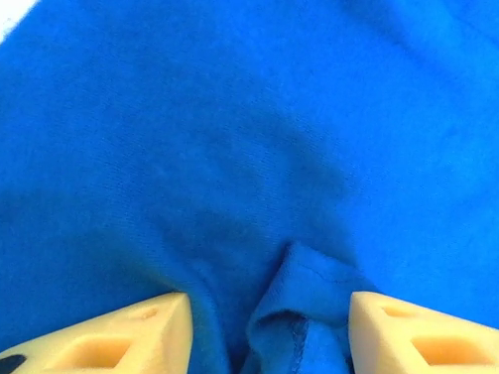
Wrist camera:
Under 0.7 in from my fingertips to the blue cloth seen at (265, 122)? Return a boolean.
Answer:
false
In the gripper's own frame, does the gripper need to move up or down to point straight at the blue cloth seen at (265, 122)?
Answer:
up
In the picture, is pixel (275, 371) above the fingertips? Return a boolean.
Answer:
false
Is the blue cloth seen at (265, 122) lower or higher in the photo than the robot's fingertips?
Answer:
higher
